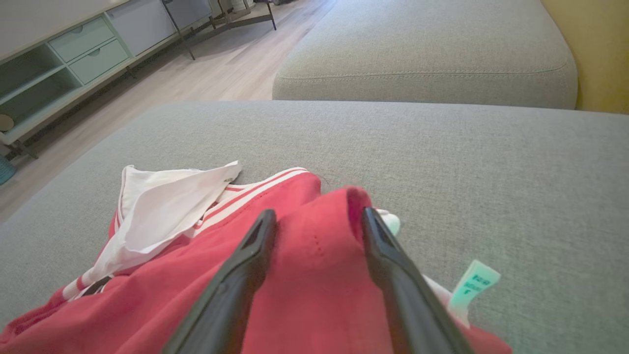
[request] How far away from the viewer does the spot at 259,233 sit in inches?
[reply] 3.8 inches
[request] Find the depth of the spot at 224,290. [inches]
[reply] 2.9 inches
[request] Range to the spot at 253,108 in inches?
[reply] 14.3 inches
[request] Is the spot at 95,112 nearer the camera than the spot at 516,25 is? Reply YES or NO.
[reply] NO
[request] Where along the depth axis is the spot at 65,126, counting from the camera in inches?
[reply] 66.0 inches
